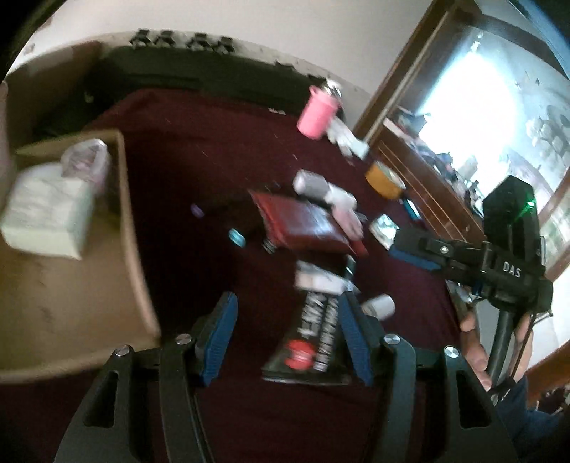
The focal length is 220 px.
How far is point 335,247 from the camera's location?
0.871ft

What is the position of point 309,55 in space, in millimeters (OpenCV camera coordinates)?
(178, -1395, 1196)

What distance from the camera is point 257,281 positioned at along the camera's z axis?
217 mm

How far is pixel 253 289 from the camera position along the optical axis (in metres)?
0.210

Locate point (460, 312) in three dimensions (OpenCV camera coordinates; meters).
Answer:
(0.369, 0.152, 0.333)

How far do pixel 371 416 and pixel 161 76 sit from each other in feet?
5.328

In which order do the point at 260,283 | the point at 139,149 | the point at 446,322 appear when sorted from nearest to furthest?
1. the point at 260,283
2. the point at 139,149
3. the point at 446,322

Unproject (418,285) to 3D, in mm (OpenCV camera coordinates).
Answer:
(236, 79, 334)

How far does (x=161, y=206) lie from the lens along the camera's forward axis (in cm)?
22.5

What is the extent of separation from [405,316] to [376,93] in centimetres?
176.2

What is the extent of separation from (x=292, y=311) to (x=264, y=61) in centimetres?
167.9

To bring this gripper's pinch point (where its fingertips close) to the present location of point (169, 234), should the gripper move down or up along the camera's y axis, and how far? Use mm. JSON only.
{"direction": "up", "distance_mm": 42}

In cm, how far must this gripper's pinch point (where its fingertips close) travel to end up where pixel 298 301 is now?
9.6

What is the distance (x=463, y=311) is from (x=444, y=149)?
1.106 meters

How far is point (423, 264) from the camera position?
0.177 meters

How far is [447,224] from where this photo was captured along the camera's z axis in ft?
2.882

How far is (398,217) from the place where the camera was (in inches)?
18.95

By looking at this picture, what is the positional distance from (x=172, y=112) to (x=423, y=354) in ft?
1.838

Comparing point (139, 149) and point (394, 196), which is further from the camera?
point (394, 196)

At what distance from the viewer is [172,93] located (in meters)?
0.460

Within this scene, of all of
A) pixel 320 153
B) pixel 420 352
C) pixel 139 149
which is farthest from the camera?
pixel 320 153

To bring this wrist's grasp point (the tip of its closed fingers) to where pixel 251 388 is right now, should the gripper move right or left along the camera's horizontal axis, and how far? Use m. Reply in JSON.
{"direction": "left", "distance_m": 0.028}

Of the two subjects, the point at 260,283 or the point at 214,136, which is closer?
the point at 260,283

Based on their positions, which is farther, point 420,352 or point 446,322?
point 446,322

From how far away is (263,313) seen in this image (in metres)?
0.197

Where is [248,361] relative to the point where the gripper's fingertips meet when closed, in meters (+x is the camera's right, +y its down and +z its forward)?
(-0.031, 0.067, 0.031)

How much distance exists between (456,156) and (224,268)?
4.843 ft
